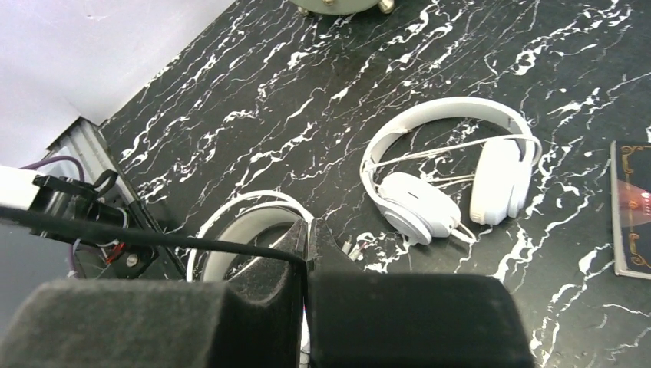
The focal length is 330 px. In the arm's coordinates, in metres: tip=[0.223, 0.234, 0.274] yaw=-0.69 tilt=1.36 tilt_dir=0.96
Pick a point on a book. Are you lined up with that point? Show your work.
Book: pixel (629, 152)
Spot straight below the gripper: (393, 302)
Offset right in the image ≈ 0.264 m
Offset up in the image ≈ 0.134 m
Image right, in the arm's axes = (cos(yaw), sin(yaw)) = (cos(-0.69), sin(-0.69)) = (0.771, -0.637)
Image up, in the arm's axes = (-sin(yaw), cos(yaw)) = (0.637, 0.771)
Move = offset right × image right + offset up × image up = 0.264 × (0.771, -0.637) + 0.134 × (0.637, 0.771) = (0.289, -0.065) m
Target = tip + move = (0.223, 0.234) + (0.289, -0.065) = (0.512, 0.169) m
Distance to move = √(0.289² + (-0.065)²) = 0.296 m
Lined up (within 0.02 m)? 0.296 ≥ 0.02, so no
